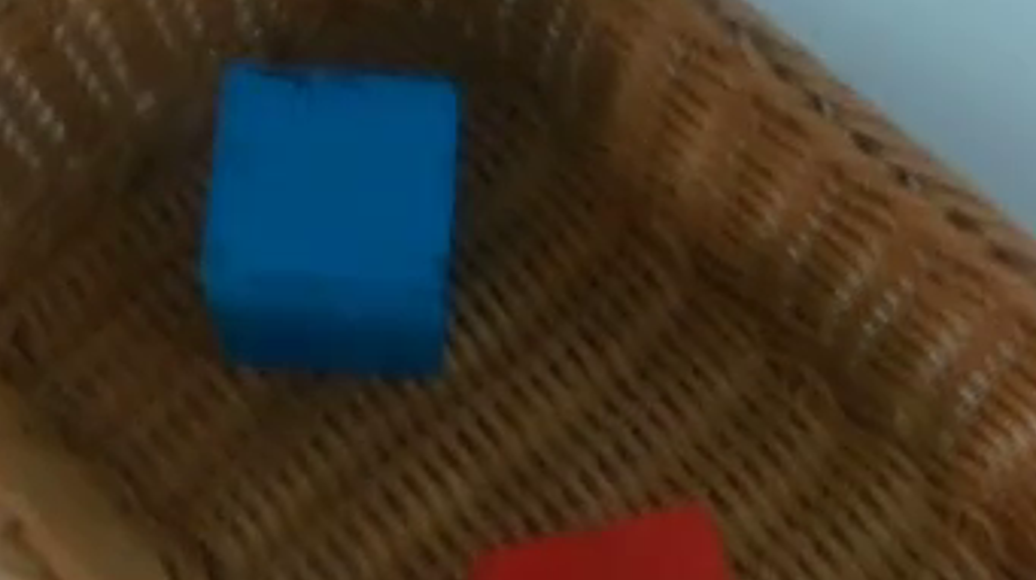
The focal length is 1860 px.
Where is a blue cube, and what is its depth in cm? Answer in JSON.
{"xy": [326, 241], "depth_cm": 37.8}
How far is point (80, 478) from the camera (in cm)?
40.2
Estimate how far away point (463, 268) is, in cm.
43.4
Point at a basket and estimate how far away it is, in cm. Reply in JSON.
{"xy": [1034, 569], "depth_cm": 40.7}
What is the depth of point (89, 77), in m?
0.426
